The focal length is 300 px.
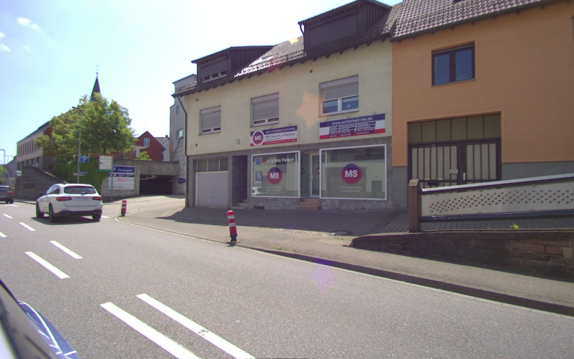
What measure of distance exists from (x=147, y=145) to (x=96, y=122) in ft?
146

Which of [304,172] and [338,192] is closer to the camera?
[338,192]

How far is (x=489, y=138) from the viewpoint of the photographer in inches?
395

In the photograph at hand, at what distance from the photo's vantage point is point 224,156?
17.0 meters

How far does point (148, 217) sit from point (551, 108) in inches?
695

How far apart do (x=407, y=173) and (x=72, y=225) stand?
1400cm

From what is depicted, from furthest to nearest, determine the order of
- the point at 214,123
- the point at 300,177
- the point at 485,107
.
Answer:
1. the point at 214,123
2. the point at 300,177
3. the point at 485,107

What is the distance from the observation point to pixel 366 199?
12288 mm

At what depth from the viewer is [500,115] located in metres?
9.84

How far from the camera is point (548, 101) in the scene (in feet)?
29.7

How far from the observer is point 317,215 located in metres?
12.6

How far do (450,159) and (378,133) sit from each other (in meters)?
2.72

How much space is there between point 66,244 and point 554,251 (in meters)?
10.8

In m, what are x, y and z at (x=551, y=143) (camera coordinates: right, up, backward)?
(8.13, 1.04, -9.03)

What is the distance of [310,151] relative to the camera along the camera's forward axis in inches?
541

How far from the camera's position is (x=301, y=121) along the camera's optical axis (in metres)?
13.9

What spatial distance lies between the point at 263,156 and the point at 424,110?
7.65 m

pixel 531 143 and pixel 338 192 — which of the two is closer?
pixel 531 143

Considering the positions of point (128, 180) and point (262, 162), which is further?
point (128, 180)

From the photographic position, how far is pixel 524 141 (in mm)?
9352

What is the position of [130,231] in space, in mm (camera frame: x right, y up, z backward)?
(-5740, -1939, -11275)

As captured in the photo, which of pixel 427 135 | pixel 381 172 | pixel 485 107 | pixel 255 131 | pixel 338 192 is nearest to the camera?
pixel 485 107

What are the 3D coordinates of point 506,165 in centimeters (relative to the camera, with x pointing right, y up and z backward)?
(724, 42, -964)
